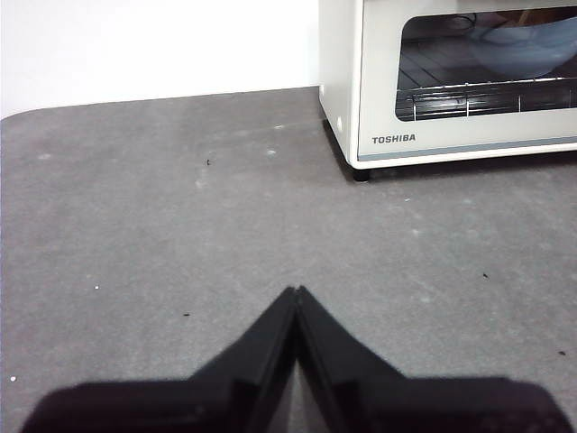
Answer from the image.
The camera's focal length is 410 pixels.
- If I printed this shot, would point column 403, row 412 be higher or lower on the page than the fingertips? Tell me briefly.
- In the shot, point column 403, row 412 appears lower than the fingertips.
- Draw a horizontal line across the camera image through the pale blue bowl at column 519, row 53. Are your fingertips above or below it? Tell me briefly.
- In the camera image, the fingertips are below the pale blue bowl at column 519, row 53.
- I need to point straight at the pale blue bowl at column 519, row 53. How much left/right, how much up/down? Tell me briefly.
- About 19.5 cm right and 7.9 cm up.
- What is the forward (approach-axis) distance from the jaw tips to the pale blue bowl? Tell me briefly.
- About 28.1 cm along the axis.
